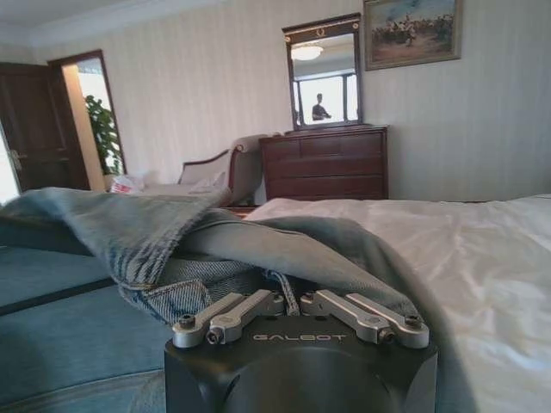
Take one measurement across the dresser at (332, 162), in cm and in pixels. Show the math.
Actual size ≈ 112.0 cm
Edges: (263, 165), (386, 161)
Size in the image = √((386 − 263)² + (165 − 161)²) = 123 px
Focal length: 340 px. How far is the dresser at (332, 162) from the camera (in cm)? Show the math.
Distance from the camera = focal length × actual size / size in the image = 340 × 112.0 / 123 = 309.6 cm
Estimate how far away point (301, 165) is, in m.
3.130
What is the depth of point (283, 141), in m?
3.133
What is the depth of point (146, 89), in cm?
401.5
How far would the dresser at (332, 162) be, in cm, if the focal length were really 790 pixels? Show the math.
Distance from the camera = focal length × actual size / size in the image = 790 × 112.0 / 123 = 719.3 cm
